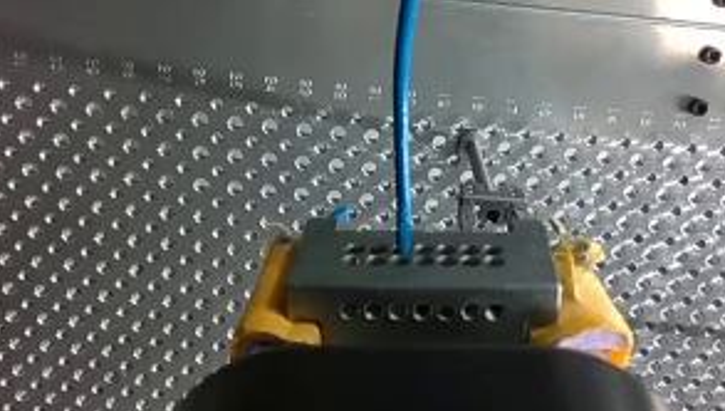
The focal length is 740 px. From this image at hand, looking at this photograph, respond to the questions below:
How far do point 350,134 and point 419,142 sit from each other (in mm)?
41

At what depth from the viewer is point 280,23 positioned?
1.380ft

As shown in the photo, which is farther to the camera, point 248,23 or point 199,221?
point 199,221

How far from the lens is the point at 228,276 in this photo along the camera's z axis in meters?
0.48

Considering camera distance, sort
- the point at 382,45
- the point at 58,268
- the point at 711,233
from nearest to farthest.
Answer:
the point at 382,45 → the point at 711,233 → the point at 58,268

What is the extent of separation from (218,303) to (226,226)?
0.05m

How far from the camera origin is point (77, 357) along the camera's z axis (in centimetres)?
50.4

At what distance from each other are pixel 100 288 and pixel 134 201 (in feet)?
0.21

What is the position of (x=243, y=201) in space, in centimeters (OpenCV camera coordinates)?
(-7.2, -0.2, 45.9)

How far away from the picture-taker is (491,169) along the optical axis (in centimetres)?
44.3

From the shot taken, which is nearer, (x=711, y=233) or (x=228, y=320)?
(x=711, y=233)

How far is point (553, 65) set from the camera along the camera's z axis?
16.52 inches

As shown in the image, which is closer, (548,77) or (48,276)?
(548,77)

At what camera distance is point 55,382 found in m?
0.51

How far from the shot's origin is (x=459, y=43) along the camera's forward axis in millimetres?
419

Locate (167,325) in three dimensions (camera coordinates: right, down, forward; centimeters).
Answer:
(-12.7, 7.8, 49.4)

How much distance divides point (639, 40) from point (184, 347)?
1.123 ft

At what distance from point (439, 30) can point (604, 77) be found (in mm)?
100

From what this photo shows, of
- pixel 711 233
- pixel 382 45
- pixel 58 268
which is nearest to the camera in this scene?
pixel 382 45

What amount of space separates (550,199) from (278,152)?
0.17m

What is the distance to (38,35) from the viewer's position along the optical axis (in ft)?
1.42

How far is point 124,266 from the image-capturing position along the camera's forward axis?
1.571 ft

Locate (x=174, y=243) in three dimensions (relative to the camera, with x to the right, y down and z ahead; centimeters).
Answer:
(-11.6, 2.4, 47.2)
